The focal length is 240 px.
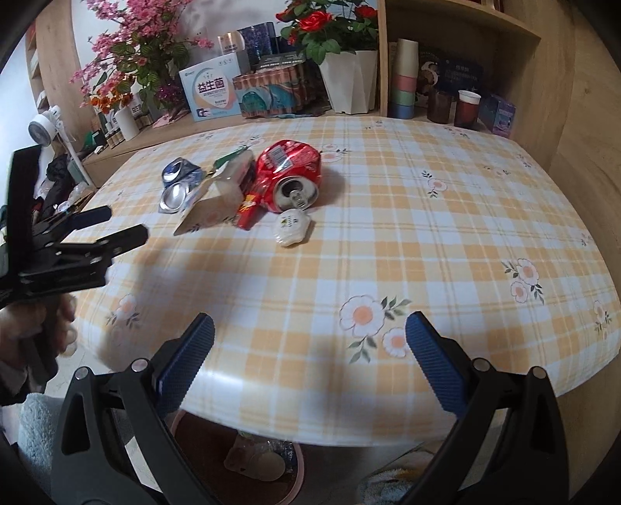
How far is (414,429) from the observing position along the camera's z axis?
0.133 metres

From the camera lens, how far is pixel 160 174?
43.3 centimetres

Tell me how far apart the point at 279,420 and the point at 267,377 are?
0.038 meters

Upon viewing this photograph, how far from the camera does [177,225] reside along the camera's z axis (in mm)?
301

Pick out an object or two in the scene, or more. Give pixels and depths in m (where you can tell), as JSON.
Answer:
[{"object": "crushed red can", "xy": [289, 171], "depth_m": 0.258}, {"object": "brown bin", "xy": [236, 462]}, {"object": "crushed blue can", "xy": [178, 184], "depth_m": 0.322}, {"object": "white lid", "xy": [291, 231], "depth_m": 0.250}, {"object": "yellow checked cloth", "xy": [427, 241], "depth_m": 0.241}]

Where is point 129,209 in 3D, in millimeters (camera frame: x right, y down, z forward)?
(-352, -77, 362)

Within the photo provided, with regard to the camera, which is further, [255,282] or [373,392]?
[255,282]

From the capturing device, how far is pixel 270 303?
213mm

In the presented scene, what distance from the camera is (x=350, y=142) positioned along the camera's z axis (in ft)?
1.325

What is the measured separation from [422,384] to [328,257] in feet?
0.490

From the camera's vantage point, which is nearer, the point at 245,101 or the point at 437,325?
the point at 437,325

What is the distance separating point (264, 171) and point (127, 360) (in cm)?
28.4

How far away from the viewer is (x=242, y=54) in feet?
1.869

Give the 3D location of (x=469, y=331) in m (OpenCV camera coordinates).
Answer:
(0.141, 0.074, 0.170)

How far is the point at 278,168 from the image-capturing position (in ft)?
0.990

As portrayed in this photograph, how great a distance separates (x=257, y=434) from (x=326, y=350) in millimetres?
96

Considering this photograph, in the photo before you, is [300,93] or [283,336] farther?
[300,93]

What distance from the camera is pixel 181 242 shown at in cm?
27.9
